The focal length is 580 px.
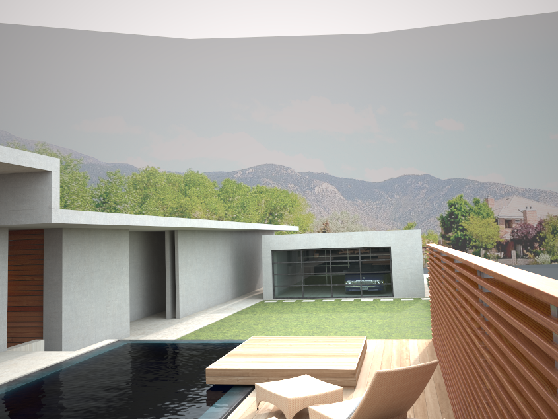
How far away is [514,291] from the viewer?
277cm

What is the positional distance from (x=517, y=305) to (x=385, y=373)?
2.71 meters

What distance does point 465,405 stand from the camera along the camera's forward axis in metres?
5.13

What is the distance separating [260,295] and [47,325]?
1486cm

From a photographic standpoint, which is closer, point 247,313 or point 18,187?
point 18,187

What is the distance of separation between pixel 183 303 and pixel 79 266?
686cm

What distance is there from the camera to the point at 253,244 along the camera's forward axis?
30.4 m

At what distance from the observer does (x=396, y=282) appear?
24398mm

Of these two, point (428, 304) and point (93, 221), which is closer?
point (93, 221)

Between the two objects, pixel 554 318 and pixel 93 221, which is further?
pixel 93 221

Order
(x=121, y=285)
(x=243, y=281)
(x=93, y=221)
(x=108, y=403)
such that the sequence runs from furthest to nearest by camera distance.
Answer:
(x=243, y=281) > (x=121, y=285) > (x=93, y=221) > (x=108, y=403)

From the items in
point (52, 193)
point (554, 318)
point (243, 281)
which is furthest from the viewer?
point (243, 281)

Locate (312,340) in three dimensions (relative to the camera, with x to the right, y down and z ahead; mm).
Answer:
(545, 2159, 9772)

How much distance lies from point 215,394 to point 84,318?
7.52 m

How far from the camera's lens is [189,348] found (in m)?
10.8

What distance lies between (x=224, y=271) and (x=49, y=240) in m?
12.4

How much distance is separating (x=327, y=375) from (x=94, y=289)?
8650 mm

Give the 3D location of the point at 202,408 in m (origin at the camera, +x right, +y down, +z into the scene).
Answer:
(-0.90, 2.32, 6.99)

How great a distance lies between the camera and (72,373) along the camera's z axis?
911cm

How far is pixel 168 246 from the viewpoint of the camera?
20.2 metres

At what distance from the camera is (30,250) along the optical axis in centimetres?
1367

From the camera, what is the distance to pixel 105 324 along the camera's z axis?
15.0 m

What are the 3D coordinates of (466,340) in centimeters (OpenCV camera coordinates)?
(144, 100, 453)
